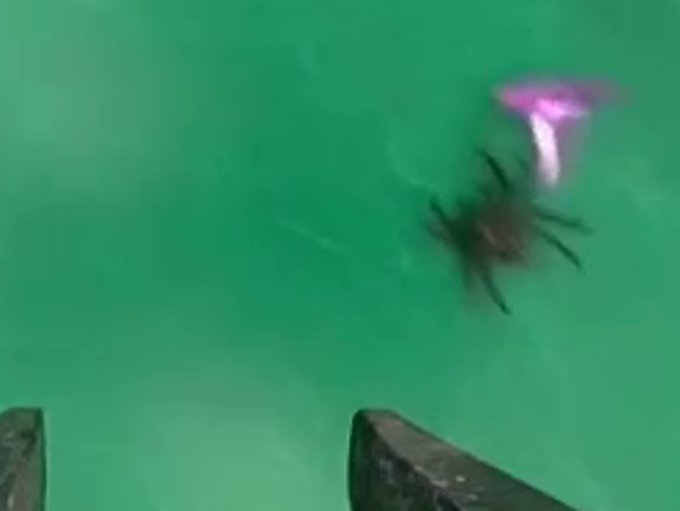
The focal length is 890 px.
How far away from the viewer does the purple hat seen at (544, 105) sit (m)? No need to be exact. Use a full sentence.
Measured from the camera, the purple hat seen at (544, 105) is 0.21 m away.

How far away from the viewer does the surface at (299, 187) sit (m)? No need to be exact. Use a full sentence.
Measured from the camera, the surface at (299, 187) is 0.20 m away.

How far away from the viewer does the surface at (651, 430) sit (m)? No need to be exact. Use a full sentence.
Measured from the camera, the surface at (651, 430) is 0.21 m away.

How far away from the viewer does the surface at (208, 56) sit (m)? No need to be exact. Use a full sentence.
Measured from the camera, the surface at (208, 56) is 0.20 m away.

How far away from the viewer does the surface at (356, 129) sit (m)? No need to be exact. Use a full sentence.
Measured from the camera, the surface at (356, 129) is 0.20 m away.

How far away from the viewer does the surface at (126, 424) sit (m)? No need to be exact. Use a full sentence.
Measured from the camera, the surface at (126, 424) is 0.20 m away.

